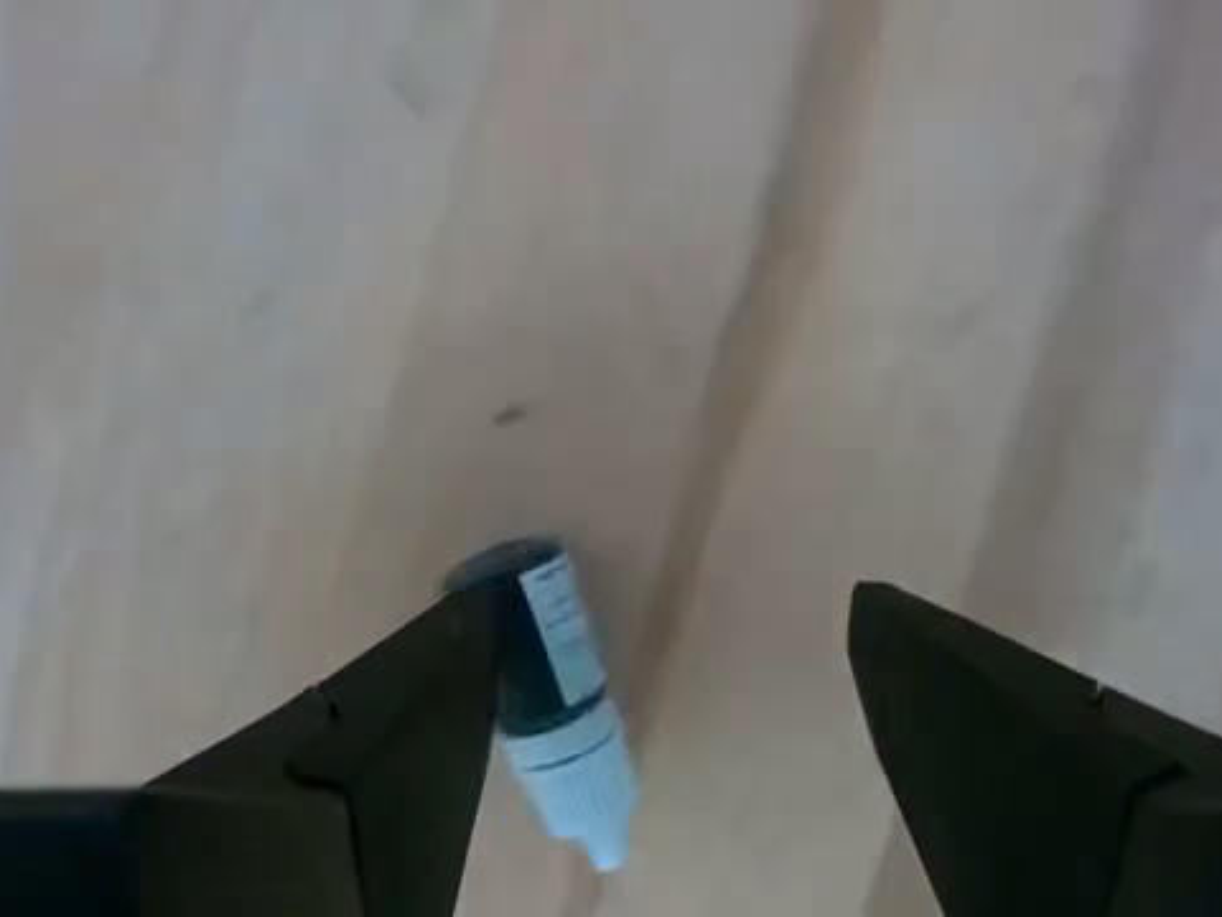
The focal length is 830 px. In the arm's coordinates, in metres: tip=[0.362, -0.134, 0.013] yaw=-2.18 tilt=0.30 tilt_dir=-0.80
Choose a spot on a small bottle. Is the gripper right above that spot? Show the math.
Small bottle: at (546, 694)
Going straight down, the gripper lands at: (655, 586)
Offset right in the image: about -0.016 m
Offset up in the image: about -0.010 m
Image right, in the arm's axes = (cos(yaw), sin(yaw)) = (cos(-2.18), sin(-2.18)) = (-0.572, -0.820)
Image up, in the arm's axes = (-sin(yaw), cos(yaw)) = (0.820, -0.572)
Move = offset right * image right + offset up * image up = -0.016 * (-0.572, -0.820) + (-0.010) * (0.820, -0.572) = (0.001, 0.019) m
Target = tip + move = (0.362, -0.134) + (0.001, 0.019) = (0.363, -0.115) m
Length of the move = sqrt(0.001^2 + 0.019^2) = 0.019 m
Lined up (within 0.02 m)? 0.019 < 0.02, so yes
